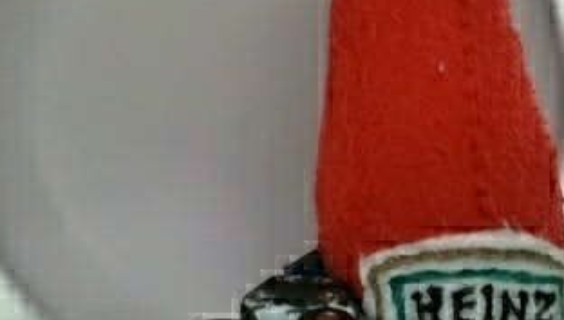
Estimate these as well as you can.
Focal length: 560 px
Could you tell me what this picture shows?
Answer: A fuzzy red felt-like object with a Heinz label stands against a plain pale grey background, with a dark, shiny, patterned item beside its lower left edge.
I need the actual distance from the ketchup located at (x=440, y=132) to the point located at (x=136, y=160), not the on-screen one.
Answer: 0.133 metres
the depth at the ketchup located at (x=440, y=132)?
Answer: 0.125 metres
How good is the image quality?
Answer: Soft and blocky, with visible compression.
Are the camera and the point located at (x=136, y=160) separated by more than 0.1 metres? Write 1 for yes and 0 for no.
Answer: 1
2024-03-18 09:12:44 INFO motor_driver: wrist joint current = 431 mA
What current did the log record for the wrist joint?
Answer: The log recorded a wrist joint current of 431 mA.
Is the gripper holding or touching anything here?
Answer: No gripper fingers can be clearly made out, so I can't tell whether it is holding or touching anything.
